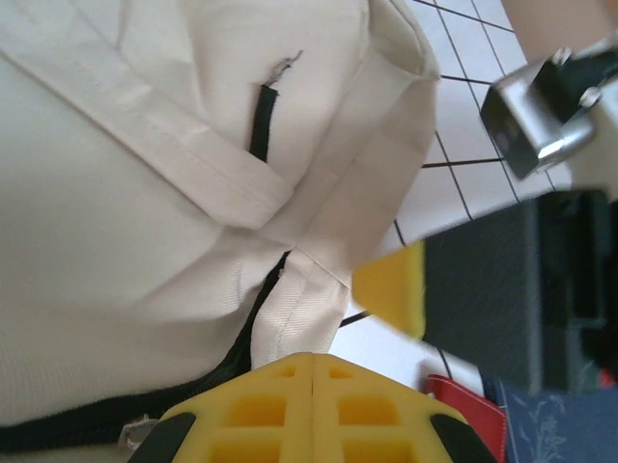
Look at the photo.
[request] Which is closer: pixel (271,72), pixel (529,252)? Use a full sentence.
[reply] Comparing pixel (271,72) and pixel (529,252), the smaller distance from the camera belongs to pixel (529,252).
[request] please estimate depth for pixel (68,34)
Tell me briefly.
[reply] Pixel (68,34) lies at roughly 6.9 inches from the camera.
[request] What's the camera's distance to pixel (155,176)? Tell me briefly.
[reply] The photo places pixel (155,176) at a depth of 7.3 inches.
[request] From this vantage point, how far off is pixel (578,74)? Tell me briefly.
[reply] The distance between the lens and pixel (578,74) is 5.5 inches.
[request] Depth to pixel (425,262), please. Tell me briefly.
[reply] From the lens, pixel (425,262) is about 5.0 inches away.
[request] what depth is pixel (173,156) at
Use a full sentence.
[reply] In this image, the depth of pixel (173,156) is roughly 7.5 inches.
